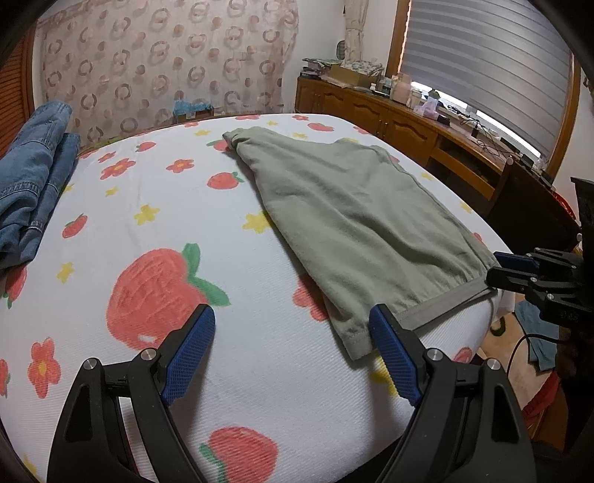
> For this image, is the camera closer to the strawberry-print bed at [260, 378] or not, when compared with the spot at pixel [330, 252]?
Yes
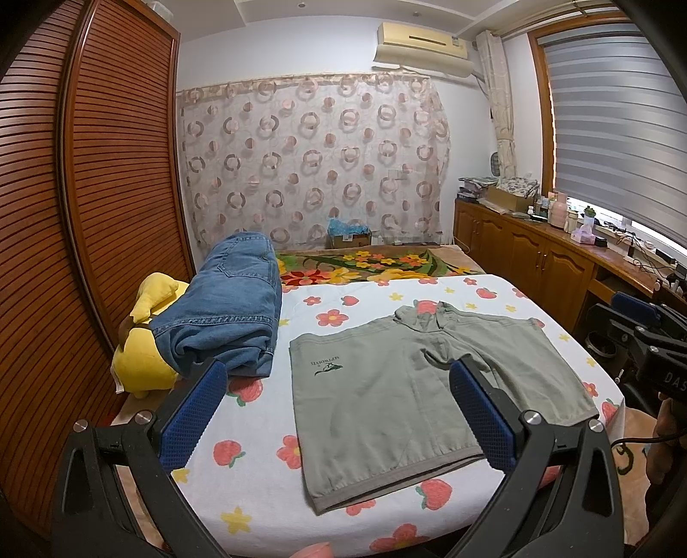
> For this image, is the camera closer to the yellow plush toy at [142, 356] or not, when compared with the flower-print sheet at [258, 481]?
No
